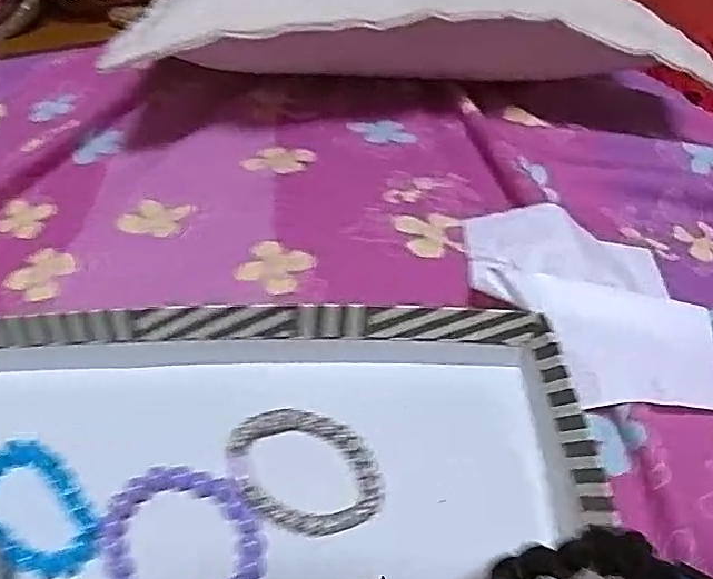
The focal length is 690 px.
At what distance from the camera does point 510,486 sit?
0.276m

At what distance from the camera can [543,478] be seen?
0.918ft

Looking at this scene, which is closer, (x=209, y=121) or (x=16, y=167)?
(x=16, y=167)

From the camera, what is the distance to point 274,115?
48.6 cm

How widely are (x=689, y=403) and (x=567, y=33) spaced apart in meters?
0.263

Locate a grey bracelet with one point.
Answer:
[306,472]

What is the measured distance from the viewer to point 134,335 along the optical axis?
0.966 ft

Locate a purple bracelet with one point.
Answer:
(184, 545)

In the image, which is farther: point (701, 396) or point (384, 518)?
point (701, 396)

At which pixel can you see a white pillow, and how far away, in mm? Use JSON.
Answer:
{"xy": [408, 11], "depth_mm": 411}

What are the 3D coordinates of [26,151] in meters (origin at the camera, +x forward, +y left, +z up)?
(0.435, 0.226, 0.108)

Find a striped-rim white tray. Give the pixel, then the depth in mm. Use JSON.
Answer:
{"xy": [197, 328], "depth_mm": 296}

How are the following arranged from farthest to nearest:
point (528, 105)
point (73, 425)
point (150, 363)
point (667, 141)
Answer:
1. point (528, 105)
2. point (667, 141)
3. point (150, 363)
4. point (73, 425)

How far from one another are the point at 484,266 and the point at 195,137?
0.220 m

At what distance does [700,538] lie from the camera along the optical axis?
26.5cm

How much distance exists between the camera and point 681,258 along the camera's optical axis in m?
0.415

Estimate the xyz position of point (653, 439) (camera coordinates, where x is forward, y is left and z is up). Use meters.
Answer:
(0.287, -0.136, -0.063)

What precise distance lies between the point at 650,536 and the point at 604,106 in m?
0.389

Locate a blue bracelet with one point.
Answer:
[25,506]

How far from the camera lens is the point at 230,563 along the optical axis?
0.241m

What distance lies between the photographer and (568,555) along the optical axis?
7.25 inches

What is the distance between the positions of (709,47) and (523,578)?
1.957 feet
